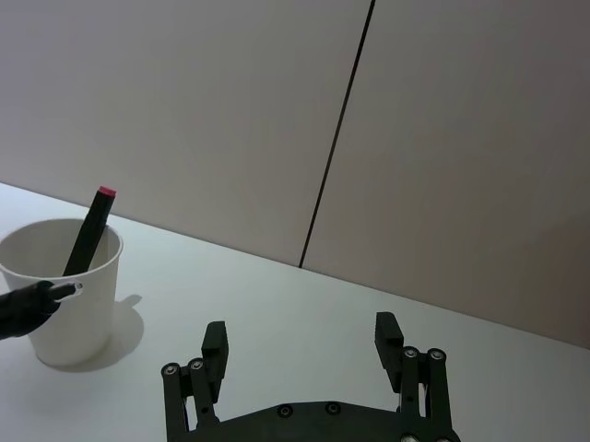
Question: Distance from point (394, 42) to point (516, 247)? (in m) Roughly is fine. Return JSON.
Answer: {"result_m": 0.29}

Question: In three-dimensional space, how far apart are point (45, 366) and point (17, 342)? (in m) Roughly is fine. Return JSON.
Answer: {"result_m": 0.04}

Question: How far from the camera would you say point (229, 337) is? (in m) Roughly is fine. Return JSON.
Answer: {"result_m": 0.40}

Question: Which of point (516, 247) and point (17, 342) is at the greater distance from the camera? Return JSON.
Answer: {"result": "point (516, 247)"}

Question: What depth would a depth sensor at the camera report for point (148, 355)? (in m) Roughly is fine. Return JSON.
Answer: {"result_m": 0.36}

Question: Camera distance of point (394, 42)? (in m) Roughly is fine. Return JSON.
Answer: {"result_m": 0.37}

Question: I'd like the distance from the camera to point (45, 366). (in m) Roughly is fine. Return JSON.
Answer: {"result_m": 0.32}

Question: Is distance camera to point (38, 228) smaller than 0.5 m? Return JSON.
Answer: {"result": true}

